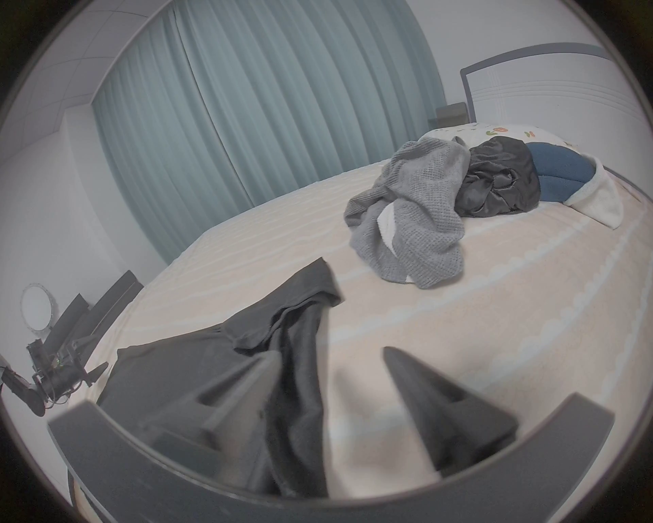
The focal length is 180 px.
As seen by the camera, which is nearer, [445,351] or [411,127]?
[445,351]

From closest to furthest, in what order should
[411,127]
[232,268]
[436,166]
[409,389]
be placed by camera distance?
[409,389], [436,166], [232,268], [411,127]

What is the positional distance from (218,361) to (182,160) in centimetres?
184.6

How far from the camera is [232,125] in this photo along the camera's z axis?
103.1 centimetres

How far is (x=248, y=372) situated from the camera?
7.2cm

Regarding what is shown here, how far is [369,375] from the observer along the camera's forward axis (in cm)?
11.4

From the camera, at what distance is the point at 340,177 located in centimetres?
83.3

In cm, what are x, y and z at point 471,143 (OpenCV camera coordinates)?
(49.2, -39.6, 41.7)

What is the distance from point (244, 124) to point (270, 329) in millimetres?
1502

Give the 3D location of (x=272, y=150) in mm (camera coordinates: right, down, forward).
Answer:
(-396, -822, 1150)

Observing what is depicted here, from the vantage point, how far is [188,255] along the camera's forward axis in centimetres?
74.3

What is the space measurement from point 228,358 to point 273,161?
1376mm

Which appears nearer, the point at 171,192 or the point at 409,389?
the point at 409,389

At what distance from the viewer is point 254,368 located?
7.6 centimetres

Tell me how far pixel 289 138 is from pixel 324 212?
103.4 centimetres

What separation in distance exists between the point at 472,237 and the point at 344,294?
0.589 feet

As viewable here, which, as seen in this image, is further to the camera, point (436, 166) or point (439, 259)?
point (436, 166)

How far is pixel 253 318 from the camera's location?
0.188 meters

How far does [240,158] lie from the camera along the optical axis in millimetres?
1185

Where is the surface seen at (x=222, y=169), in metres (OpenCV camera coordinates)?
(-0.857, -0.763, 1.227)

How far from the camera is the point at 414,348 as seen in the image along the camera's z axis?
0.118m

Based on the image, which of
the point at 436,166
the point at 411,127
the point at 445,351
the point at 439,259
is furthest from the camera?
the point at 411,127

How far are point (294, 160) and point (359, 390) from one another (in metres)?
1.394
